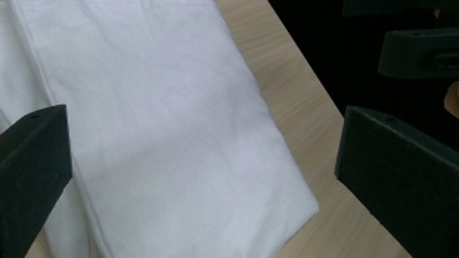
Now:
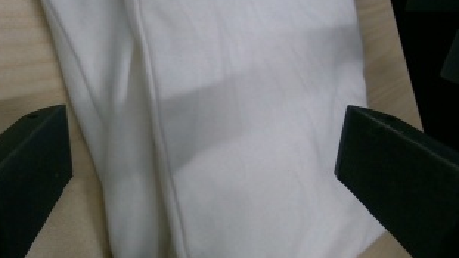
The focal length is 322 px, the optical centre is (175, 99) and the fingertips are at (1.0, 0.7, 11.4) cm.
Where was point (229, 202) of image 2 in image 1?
[142, 205]
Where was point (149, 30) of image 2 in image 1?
[55, 93]
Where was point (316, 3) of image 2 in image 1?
[199, 51]
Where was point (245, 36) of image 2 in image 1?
[140, 86]
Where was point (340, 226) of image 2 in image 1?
[261, 216]
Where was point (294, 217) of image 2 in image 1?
[210, 212]
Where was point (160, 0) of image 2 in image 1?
[59, 73]
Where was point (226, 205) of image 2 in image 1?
[139, 207]
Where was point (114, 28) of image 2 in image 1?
[34, 99]
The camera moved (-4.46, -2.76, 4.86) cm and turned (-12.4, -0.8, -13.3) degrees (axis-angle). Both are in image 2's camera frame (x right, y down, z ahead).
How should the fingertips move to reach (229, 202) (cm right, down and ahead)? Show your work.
Same point in image 1: (142, 205)
Lens distortion: small
Without the rotation = (142, 205) rotated by (12.4, 0.8, 13.3) degrees = (133, 123)
Shift in x = 133 - 229 = -96 px
Pixels from centre = 133 - 175 = -42 px
Depth = (focal length * move right - pixels from centre * move ahead) / shift = (322 * (-4.46) - (-42) * 4.86) / (-96) = (-1436.12 - (-204.12)) / (-96) = -1232 / (-96) = 12.8 cm
Right of the camera = (x - centre x) * depth / focal length = (229 - 175) * 12.8 / 322 = 2.1 cm
Down from the camera = (y - centre y) * depth / focal length = (202 - 99) * 12.8 / 322 = 4.1 cm
From the fingertips = (right, down, depth) - fingertips = (2.1, 4.1, 12.8) - (1.0, 0.7, 11.4) = (1.1, 3.4, 1.4) cm
Is that point where the fingertips would close? no
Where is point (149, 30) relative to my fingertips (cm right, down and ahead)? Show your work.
Same point in image 1: (55, 93)
Lens distortion: small
Without the rotation = (55, 93) rotated by (12.4, 0.8, 13.3) degrees = (69, -6)
Shift in x = 69 - 149 = -80 px
Pixels from centre = 69 - 175 = -106 px
Depth = (focal length * move right - pixels from centre * move ahead) / shift = (322 * (-4.46) - (-106) * 4.86) / (-80) = (-1436.12 - (-515.16)) / (-80) = -920.96 / (-80) = 11.5 cm
Right of the camera = (x - centre x) * depth / focal length = (149 - 175) * 11.5 / 322 = -0.9 cm
Down from the camera = (y - centre y) * depth / focal length = (30 - 99) * 11.5 / 322 = -2.5 cm
From the fingertips = (right, down, depth) - fingertips = (-0.9, -2.5, 11.5) - (1.0, 0.7, 11.4) = (-1.9, -3.2, 0.1) cm
Is that point where the fingertips would close? no
